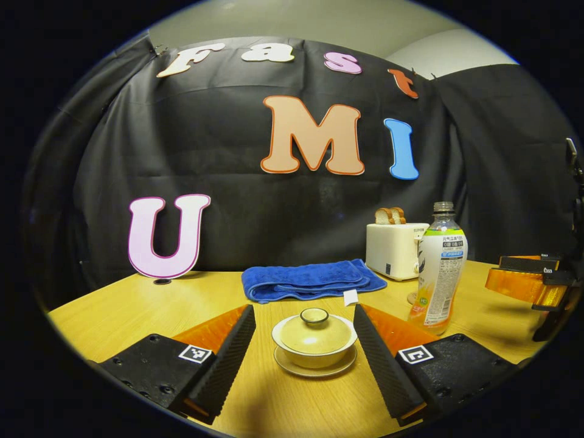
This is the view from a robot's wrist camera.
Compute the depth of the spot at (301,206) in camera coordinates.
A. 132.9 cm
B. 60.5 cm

B

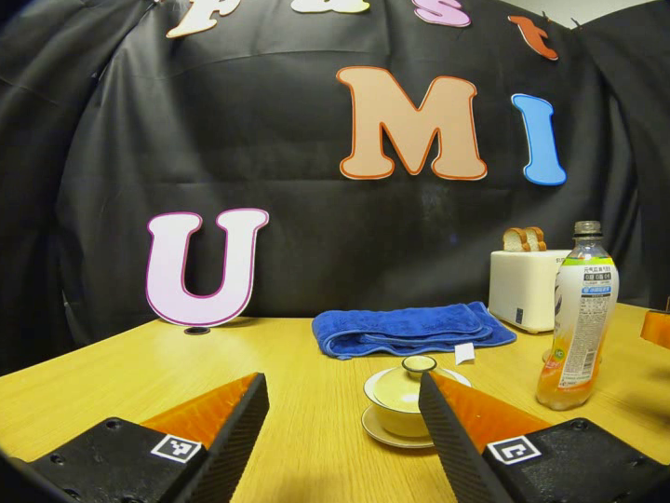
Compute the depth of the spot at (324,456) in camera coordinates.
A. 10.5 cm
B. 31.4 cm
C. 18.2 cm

C

